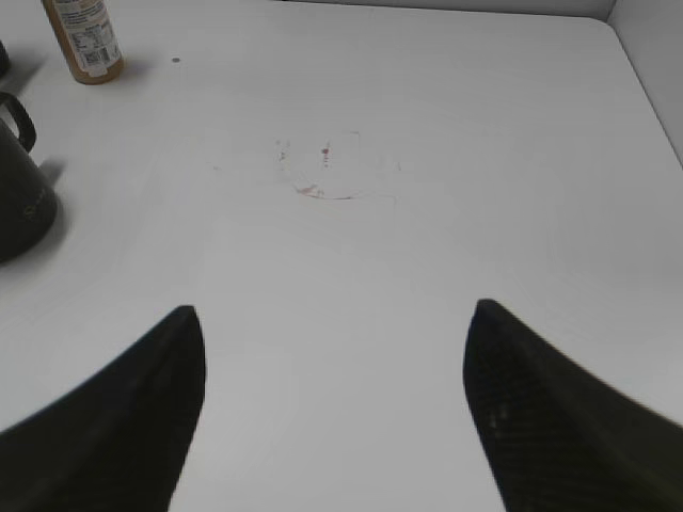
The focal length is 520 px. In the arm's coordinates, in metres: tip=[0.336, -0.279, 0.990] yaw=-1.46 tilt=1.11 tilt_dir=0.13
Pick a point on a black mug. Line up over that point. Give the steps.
Black mug: at (27, 196)
Going straight down, the gripper lands: below the picture
Error right in the picture ≈ -0.219 m
Error up in the picture ≈ 0.202 m
Picture right, in the arm's axes = (cos(yaw), sin(yaw)) = (cos(-1.46), sin(-1.46)) = (0.111, -0.994)
Picture up, in the arm's axes = (-sin(yaw), cos(yaw)) = (0.994, 0.111)
Move = error right × picture right + error up × picture up = -0.219 × (0.111, -0.994) + 0.202 × (0.994, 0.111) = (0.176, 0.240) m
Goal = tip + move = (0.336, -0.279) + (0.176, 0.240) = (0.512, -0.039) m
Distance to move = √(0.176² + 0.240²) = 0.298 m
Lined up already (within 0.02 m)? 0.298 ≥ 0.02, so no
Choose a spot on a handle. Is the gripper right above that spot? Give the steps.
Handle: at (27, 130)
Going straight down, the gripper lands: below the picture
Error right in the picture ≈ -0.251 m
Error up in the picture ≈ 0.284 m
Picture right, in the arm's axes = (cos(yaw), sin(yaw)) = (cos(-1.46), sin(-1.46)) = (0.111, -0.994)
Picture up, in the arm's axes = (-sin(yaw), cos(yaw)) = (0.994, 0.111)
Move = error right × picture right + error up × picture up = -0.251 × (0.111, -0.994) + 0.284 × (0.994, 0.111) = (0.254, 0.281) m
Goal = tip + move = (0.336, -0.279) + (0.254, 0.281) = (0.590, 0.002) m
Distance to move = √(0.254² + 0.281²) = 0.379 m
Lined up (within 0.02 m)? 0.379 ≥ 0.02, so no
